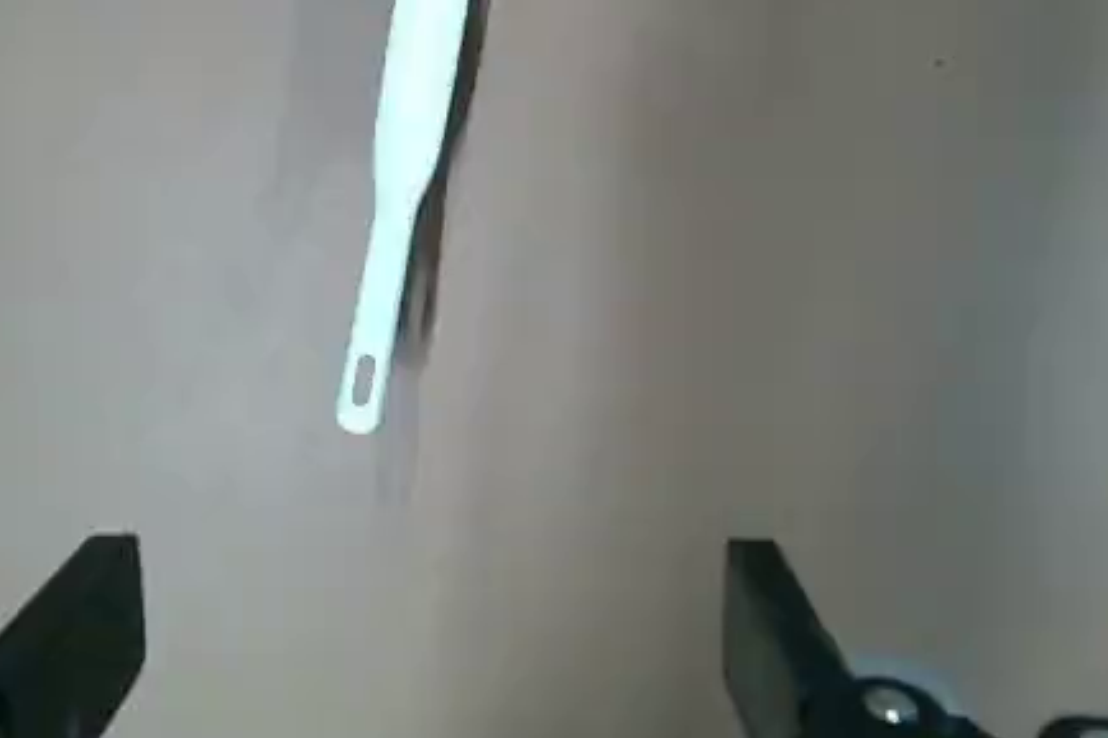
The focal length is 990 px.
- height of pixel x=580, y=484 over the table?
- 0.0 centimeters
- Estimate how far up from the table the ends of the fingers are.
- 44.3 centimeters
